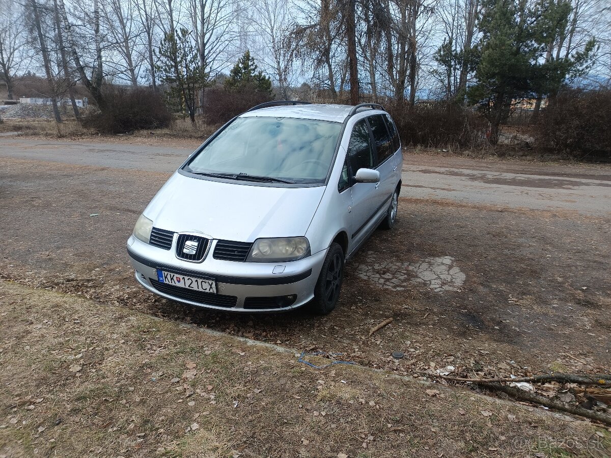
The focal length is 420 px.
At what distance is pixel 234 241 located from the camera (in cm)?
337

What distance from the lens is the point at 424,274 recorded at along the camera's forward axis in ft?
16.1

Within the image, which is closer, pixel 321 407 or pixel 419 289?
pixel 321 407

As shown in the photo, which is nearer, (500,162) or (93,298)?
(93,298)

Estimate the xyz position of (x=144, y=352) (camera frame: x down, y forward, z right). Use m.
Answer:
(0.93, 3.12, -1.21)

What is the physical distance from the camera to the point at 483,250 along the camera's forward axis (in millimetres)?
5691

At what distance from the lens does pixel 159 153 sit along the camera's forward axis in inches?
610

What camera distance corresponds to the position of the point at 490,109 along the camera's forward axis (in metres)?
17.1

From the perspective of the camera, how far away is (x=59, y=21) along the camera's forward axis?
25953mm

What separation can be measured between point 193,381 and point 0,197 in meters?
7.67

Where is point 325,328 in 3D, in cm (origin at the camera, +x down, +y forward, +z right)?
(89, 371, 18)

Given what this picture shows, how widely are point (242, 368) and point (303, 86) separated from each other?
1971cm

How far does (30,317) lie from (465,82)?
802 inches

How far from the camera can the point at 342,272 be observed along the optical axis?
413 centimetres

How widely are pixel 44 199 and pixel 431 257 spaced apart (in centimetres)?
724

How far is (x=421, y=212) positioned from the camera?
25.1 ft

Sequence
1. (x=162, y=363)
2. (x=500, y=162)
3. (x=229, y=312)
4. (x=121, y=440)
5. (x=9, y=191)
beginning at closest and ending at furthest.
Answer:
(x=121, y=440), (x=162, y=363), (x=229, y=312), (x=9, y=191), (x=500, y=162)

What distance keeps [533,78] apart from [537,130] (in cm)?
240

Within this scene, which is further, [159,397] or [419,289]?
[419,289]

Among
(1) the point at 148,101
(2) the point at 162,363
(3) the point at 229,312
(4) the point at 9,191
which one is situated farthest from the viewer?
(1) the point at 148,101

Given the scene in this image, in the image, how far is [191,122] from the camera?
24.3 m

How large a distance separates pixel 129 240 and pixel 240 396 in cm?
202

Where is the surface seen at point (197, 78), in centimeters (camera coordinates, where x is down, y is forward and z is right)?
(-890, 2456, -638)
